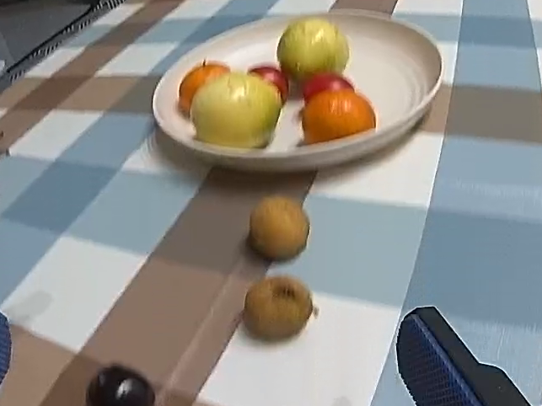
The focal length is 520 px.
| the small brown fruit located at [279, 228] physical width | 2.7 cm |
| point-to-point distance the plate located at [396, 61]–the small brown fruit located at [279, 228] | 19.3 cm |
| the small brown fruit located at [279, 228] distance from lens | 23.0 cm |
